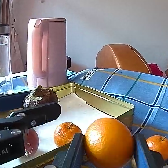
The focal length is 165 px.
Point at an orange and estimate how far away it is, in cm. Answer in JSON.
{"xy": [109, 144], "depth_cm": 10.2}
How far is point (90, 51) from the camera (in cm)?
250.5
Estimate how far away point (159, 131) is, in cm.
31.1
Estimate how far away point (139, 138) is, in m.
0.11
